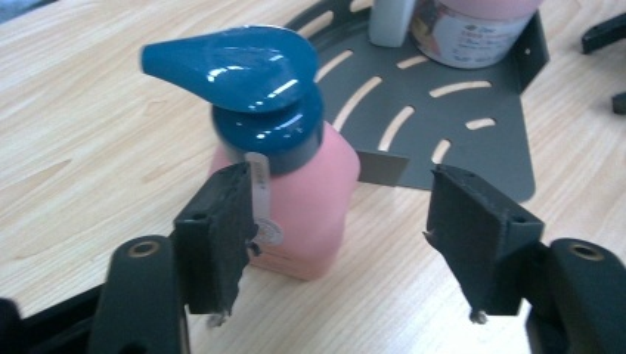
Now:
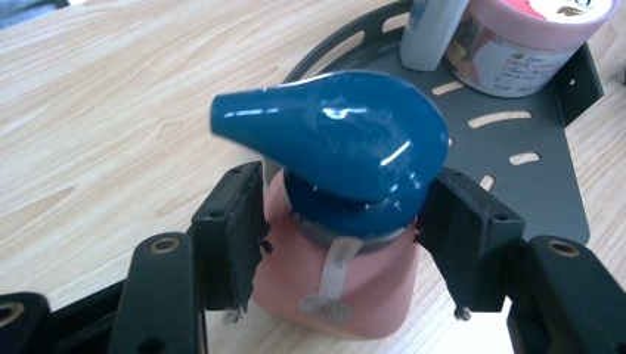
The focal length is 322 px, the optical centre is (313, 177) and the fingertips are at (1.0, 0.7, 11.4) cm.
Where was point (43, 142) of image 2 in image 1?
[43, 121]
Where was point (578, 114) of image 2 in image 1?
[529, 80]
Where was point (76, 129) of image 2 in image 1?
[72, 109]
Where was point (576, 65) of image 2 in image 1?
[529, 34]
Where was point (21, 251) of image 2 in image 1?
[27, 214]
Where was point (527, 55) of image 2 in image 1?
[479, 26]
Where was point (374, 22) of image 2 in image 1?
[341, 2]
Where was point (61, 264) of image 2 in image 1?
[61, 224]
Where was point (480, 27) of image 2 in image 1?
[435, 2]
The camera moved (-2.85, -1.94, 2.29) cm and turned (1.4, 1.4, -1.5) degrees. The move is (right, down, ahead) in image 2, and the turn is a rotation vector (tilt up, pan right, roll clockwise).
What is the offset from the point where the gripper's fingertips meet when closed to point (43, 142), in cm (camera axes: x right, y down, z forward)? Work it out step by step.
Match in image 1: (43, 121)
Lens distortion: small
Corrected for the turn = (43, 121) rotated by (-1.4, -1.4, 1.5) degrees = (32, 121)
Parallax in y = 121 - 142 = -21 px
Pixels from centre = 121 - 177 = -56 px
Depth = (focal length × move down - pixels from centre × move ahead) / parallax = (322 × (-1.94) - (-56) × 2.29) / (-21) = (-624.68 - (-128.24)) / (-21) = -496.44 / (-21) = 23.6 cm
Right of the camera ≈ -20.0 cm
Down from the camera ≈ -2.6 cm
Offset = (right, down, depth) - fingertips = (-20.0, -2.6, 23.6) - (1.0, 0.7, 11.4) = (-21.0, -3.3, 12.2) cm
Between the fingers? no
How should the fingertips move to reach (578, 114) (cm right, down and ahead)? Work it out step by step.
Match in image 1: (529, 80)
Lens distortion: small
Corrected for the turn = (529, 80) rotated by (-1.4, -1.4, 1.5) degrees = (519, 95)
Parallax in x = 519 - 578 = -59 px
Pixels from centre = 519 - 313 = 206 px
Depth = (focal length × move right - pixels from centre × move ahead) / parallax = (322 × (-2.85) - 206 × 2.29) / (-59) = (-917.7 - 471.74) / (-59) = -1389.44 / (-59) = 23.5 cm
Right of the camera ≈ 19.6 cm
Down from the camera ≈ -4.7 cm
Offset = (right, down, depth) - fingertips = (19.6, -4.7, 23.5) - (1.0, 0.7, 11.4) = (18.6, -5.4, 12.1) cm
Between the fingers? no
